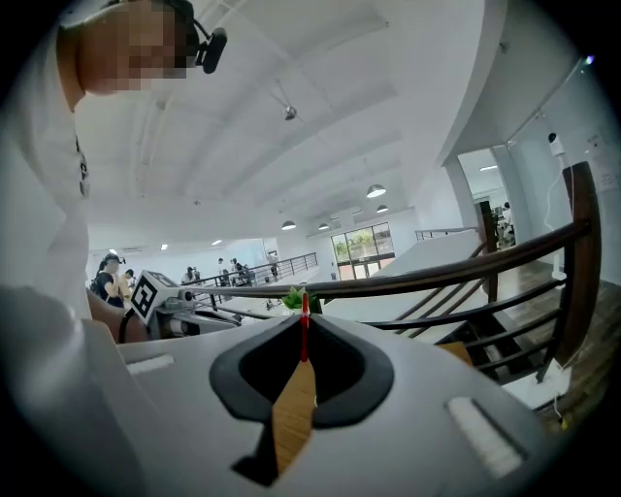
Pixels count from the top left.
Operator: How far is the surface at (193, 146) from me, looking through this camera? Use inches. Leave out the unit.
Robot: 88.0
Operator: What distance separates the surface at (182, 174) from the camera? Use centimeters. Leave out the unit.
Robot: 286.2
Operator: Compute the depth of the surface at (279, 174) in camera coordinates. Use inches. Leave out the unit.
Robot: 166.1
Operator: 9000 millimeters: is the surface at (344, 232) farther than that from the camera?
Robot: no
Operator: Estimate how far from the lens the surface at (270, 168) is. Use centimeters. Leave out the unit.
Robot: 382.6
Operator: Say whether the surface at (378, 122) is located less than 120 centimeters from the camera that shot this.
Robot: no
